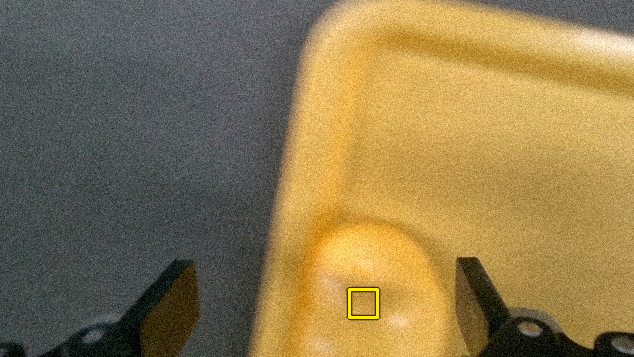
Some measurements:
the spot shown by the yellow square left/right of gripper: right
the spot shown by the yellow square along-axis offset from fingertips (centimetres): 3.2
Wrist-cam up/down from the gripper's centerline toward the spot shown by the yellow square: down
